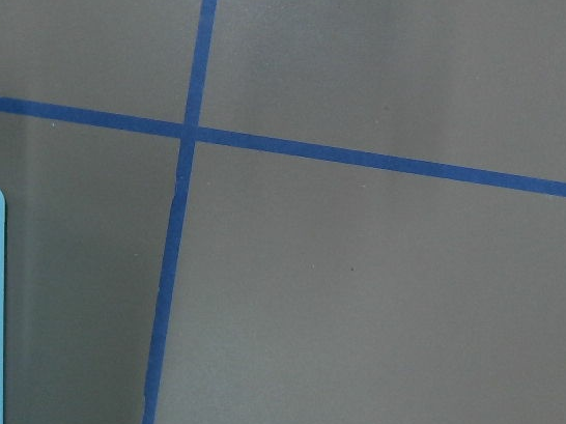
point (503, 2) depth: 0.342 metres
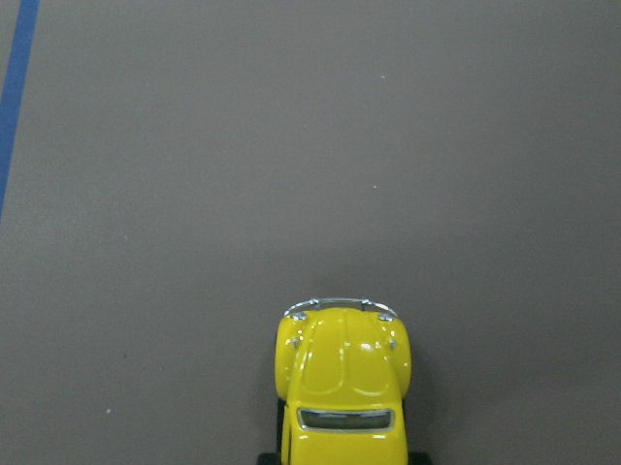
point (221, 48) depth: 0.236 metres
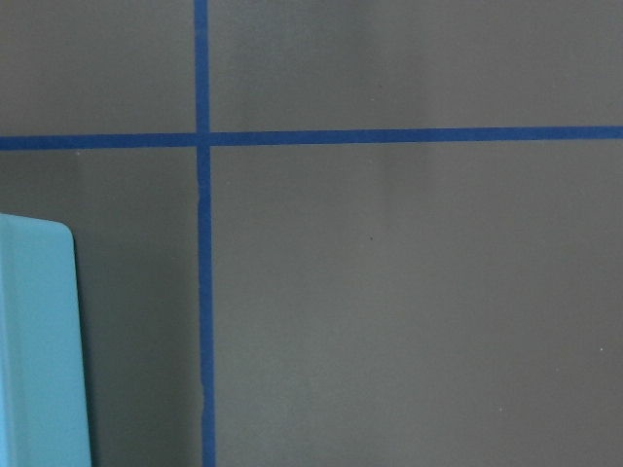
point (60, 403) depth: 0.300 metres
